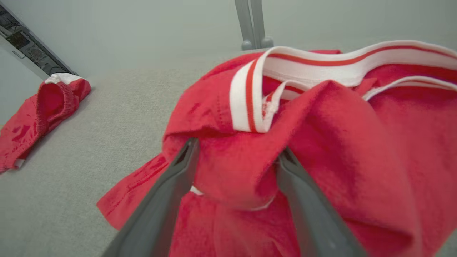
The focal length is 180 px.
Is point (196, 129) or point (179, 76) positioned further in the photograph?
point (179, 76)

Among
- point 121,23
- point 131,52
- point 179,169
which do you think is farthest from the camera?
point 131,52

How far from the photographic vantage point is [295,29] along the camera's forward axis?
547mm

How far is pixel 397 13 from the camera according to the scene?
1.461ft

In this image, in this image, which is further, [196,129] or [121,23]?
[121,23]

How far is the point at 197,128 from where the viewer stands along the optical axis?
10.4cm

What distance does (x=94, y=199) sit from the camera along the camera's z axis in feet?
0.71

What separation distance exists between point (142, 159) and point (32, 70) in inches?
33.59

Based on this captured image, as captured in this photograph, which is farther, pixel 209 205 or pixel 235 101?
pixel 209 205

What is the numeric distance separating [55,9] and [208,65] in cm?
80.2

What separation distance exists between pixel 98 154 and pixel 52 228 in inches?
4.13

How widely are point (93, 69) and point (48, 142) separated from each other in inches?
29.61

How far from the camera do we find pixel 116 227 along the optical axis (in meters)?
0.17

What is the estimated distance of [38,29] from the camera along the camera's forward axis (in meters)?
0.75

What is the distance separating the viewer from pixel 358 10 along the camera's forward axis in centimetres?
46.4

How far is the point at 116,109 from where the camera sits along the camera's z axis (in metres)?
0.32

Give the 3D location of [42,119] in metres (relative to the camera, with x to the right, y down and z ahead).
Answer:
(-0.359, -0.016, 0.324)

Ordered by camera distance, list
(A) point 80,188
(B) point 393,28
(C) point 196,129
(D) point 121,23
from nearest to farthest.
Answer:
(C) point 196,129 < (A) point 80,188 < (B) point 393,28 < (D) point 121,23

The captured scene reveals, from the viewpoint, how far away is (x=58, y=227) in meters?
0.21

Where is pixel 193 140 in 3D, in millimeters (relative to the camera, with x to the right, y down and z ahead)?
(-21, 7, 104)

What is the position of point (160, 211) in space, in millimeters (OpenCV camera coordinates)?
(-25, 31, 66)

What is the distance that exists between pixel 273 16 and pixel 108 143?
0.56m

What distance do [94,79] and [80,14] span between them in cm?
44.6
